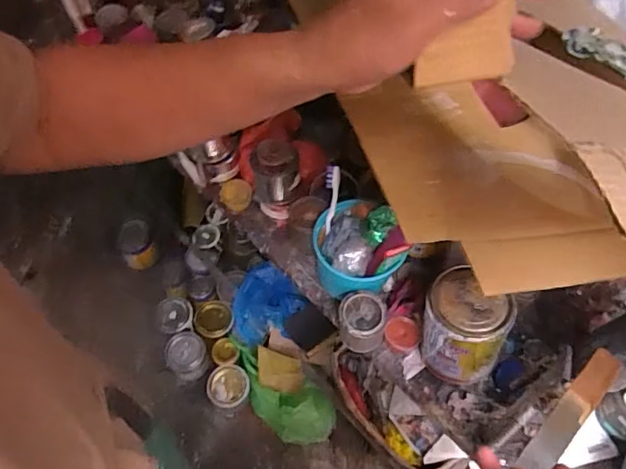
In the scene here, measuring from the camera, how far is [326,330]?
46.55 inches

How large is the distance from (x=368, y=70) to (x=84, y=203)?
1379mm

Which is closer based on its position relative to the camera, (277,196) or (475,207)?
(475,207)

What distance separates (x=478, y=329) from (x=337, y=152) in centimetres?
34.6

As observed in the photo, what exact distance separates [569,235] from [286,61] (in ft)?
1.34

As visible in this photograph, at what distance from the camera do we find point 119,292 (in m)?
1.57

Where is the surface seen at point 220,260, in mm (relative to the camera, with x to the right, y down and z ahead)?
(-267, 74, 1439)

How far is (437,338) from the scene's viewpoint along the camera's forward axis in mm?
620

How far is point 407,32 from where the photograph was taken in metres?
0.29

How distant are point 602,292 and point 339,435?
0.77 meters

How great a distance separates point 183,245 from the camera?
1.48m

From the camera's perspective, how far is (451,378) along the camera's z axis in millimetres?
672

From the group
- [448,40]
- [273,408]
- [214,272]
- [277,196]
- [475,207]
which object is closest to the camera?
[448,40]

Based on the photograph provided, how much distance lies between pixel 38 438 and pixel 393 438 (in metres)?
0.89

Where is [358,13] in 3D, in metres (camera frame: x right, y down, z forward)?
(0.027, -0.133, 0.301)

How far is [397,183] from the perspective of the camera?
0.54 metres

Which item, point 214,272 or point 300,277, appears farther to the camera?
point 214,272

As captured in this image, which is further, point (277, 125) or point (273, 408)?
point (273, 408)

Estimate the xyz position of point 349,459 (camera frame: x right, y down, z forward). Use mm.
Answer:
(88, 545, 1211)

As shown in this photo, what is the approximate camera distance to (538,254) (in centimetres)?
54.1

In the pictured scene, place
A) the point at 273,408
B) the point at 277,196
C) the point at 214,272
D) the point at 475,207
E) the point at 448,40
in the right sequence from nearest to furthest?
the point at 448,40 < the point at 475,207 < the point at 277,196 < the point at 273,408 < the point at 214,272

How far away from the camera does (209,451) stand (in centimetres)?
126.2

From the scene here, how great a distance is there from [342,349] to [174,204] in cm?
63.8
